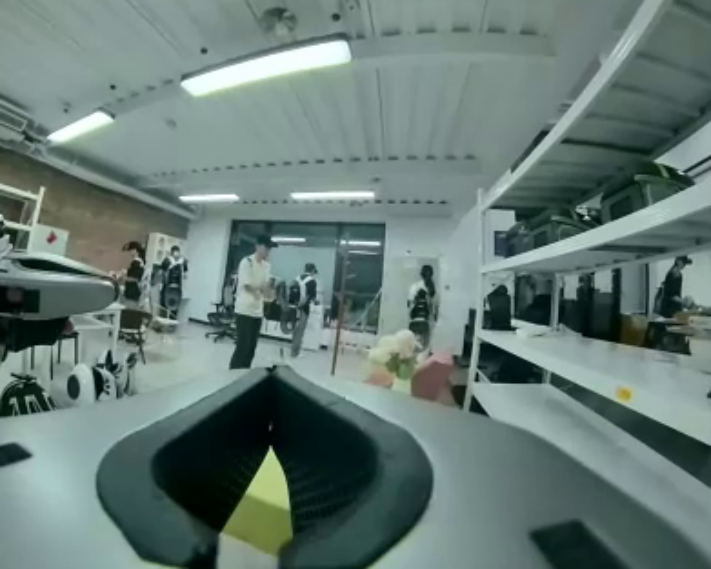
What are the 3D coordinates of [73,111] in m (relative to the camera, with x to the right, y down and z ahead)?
(-3.088, -1.910, 1.648)

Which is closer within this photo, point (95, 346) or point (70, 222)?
point (95, 346)

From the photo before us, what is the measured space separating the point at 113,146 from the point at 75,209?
4.341ft

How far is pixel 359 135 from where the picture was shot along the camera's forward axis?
2847mm

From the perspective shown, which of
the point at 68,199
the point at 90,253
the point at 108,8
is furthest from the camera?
the point at 90,253

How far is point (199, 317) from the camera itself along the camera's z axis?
496.6 cm

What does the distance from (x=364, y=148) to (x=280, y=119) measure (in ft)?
3.65

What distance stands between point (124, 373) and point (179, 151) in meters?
2.99

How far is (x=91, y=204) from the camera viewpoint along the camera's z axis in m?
3.06

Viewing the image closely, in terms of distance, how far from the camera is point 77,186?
2730 mm

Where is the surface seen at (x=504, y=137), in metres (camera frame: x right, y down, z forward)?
(1.713, -1.496, 2.758)

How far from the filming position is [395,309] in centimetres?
491.0

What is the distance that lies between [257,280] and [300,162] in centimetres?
191.2

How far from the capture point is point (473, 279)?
4931 mm

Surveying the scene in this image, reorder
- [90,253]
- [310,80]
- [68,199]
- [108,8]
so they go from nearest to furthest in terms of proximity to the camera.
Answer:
[108,8]
[310,80]
[68,199]
[90,253]

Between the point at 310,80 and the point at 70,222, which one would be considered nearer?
the point at 310,80

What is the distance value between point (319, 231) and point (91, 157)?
4.41m

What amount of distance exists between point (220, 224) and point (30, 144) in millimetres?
3654

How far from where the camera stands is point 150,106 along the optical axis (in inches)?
67.56

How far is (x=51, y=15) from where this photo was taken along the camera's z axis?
0.56 m

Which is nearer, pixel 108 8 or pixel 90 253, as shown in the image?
pixel 108 8

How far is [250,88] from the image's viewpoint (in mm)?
1924

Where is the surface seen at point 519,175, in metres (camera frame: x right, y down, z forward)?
(0.863, -0.512, 1.335)
